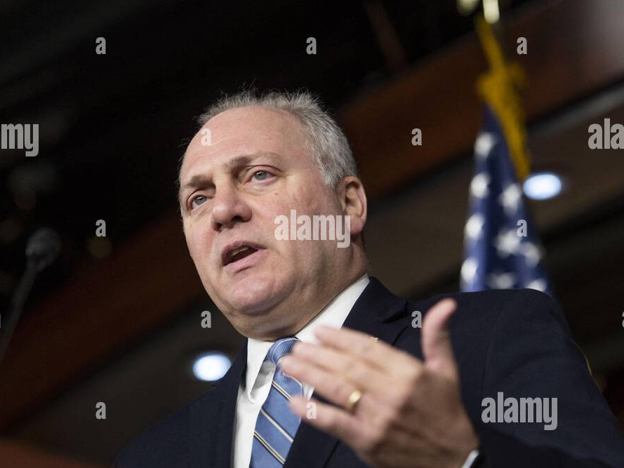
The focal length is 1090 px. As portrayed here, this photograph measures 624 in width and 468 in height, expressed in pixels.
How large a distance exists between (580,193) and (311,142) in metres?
2.77

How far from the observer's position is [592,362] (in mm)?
7550

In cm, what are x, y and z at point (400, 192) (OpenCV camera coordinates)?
(38, -18, 467)

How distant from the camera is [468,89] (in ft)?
14.7

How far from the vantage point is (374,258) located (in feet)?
16.6

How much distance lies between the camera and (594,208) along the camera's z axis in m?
4.84

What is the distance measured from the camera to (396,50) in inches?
190

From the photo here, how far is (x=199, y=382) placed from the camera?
5.80 meters

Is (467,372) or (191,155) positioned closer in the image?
(467,372)

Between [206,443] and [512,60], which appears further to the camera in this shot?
[512,60]

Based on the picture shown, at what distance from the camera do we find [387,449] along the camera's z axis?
104cm

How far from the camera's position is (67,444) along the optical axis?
6.31 metres

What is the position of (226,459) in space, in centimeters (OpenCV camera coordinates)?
(-13, 34, 164)

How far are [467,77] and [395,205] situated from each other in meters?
0.62

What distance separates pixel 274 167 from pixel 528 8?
2.56 meters

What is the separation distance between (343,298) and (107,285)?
3913 mm

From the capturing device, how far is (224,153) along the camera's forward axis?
200cm

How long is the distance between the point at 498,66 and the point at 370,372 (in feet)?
9.36

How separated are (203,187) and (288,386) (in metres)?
0.50

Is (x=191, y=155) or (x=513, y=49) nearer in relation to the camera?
(x=191, y=155)

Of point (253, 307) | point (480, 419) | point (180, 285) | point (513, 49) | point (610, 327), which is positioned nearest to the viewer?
point (480, 419)

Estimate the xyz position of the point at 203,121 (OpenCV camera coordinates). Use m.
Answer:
(-0.23, -0.23, 2.29)

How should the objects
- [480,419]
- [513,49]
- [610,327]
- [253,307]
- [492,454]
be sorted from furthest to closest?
[610,327]
[513,49]
[253,307]
[480,419]
[492,454]
